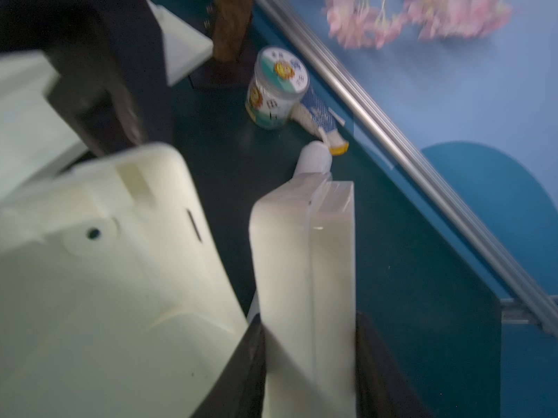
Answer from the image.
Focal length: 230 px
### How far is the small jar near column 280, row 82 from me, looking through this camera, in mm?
approximately 342 millimetres

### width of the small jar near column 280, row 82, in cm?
approximately 8.0 centimetres

